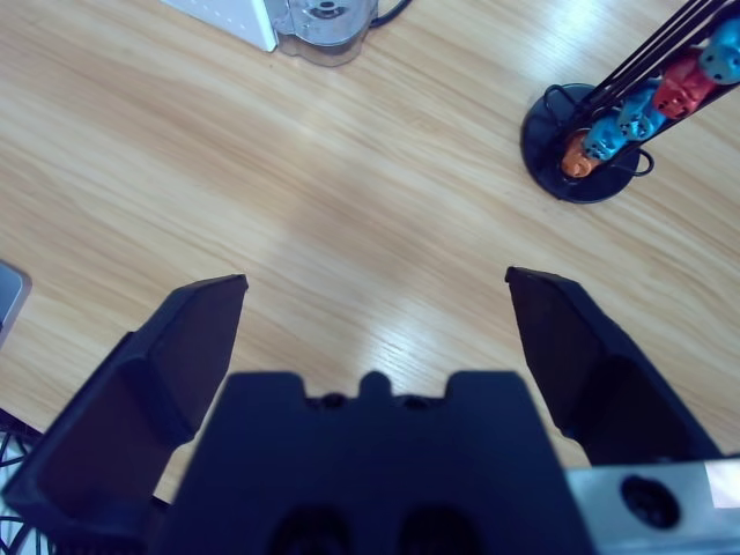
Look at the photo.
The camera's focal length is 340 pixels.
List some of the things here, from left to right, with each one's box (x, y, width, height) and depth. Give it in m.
clear plastic device: [266, 0, 112, 66], 0.271 m
black metal capsule holder: [520, 0, 220, 204], 0.308 m
orange bear figurine: [561, 130, 40, 48], 0.275 m
red bear figurine: [653, 47, 64, 72], 0.180 m

